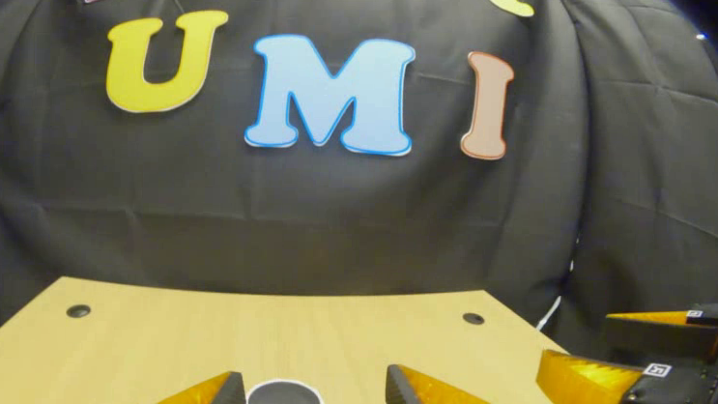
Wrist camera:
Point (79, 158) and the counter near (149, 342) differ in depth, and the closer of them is the counter near (149, 342).
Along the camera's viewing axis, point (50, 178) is 18.1 inches out.
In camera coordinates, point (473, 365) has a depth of 17.6 inches.
